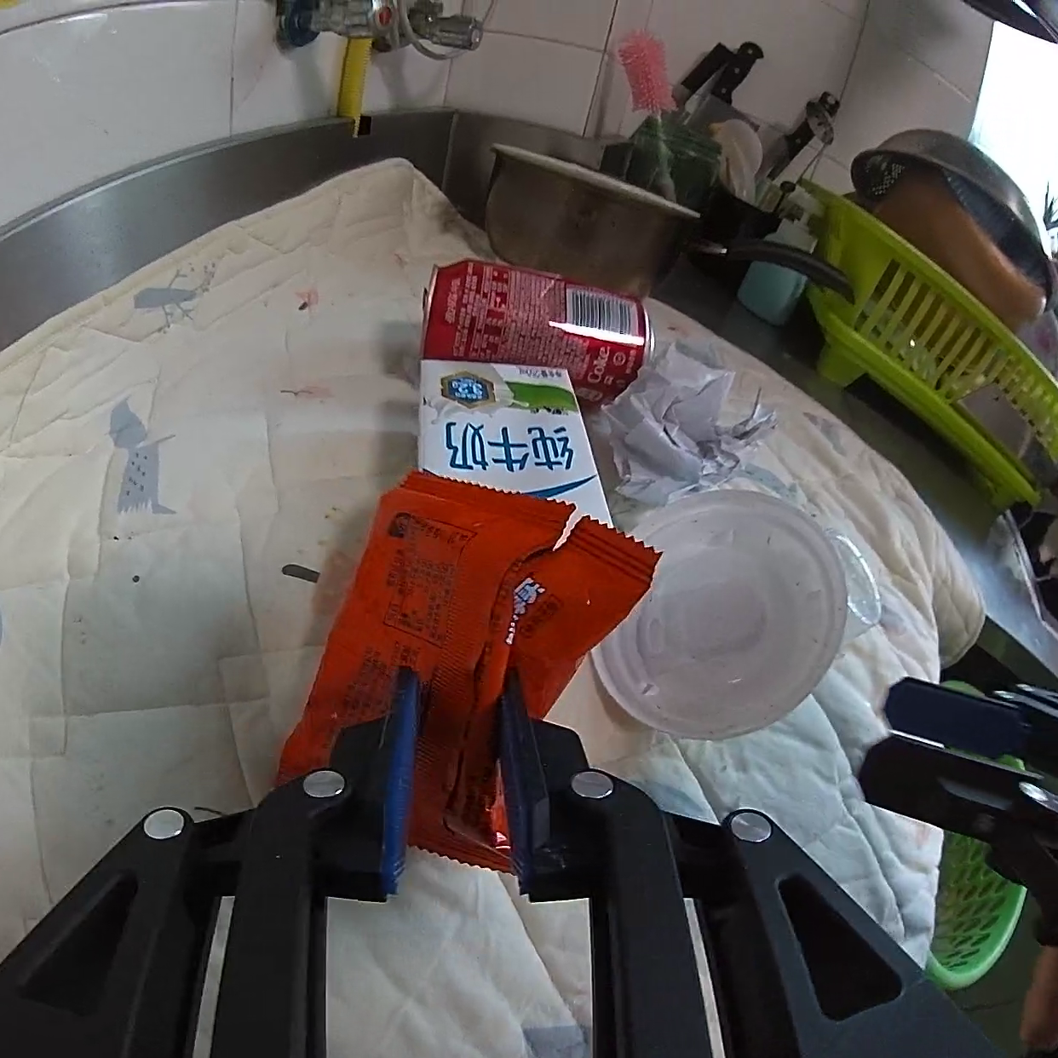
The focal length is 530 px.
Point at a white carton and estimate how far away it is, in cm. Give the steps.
Pixel: (507, 428)
Edges: (420, 433), (589, 447)
Size in the image = sqrt((589 - 420)**2 + (447 - 433)**2) = 170 px
Actual size ~ 6.1 cm
Distance from the camera = focal length * actual size / size in the image = 530 * 6.1 / 170 = 19.0 cm
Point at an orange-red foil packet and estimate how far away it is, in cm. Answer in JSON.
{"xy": [464, 594], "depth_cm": 12.4}
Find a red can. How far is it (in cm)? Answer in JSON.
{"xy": [484, 309], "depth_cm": 21.9}
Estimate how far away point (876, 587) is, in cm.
22.8
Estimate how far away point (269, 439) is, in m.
0.227
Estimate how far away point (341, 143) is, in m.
0.307
